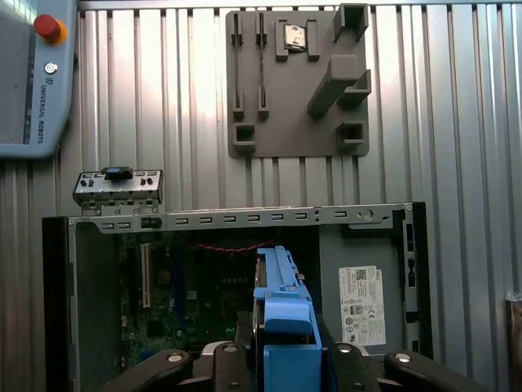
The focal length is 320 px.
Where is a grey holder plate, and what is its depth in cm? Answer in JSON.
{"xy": [276, 122], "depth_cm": 47.1}
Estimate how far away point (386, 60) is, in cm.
48.9
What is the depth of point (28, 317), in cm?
45.9
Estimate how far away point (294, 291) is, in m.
0.140
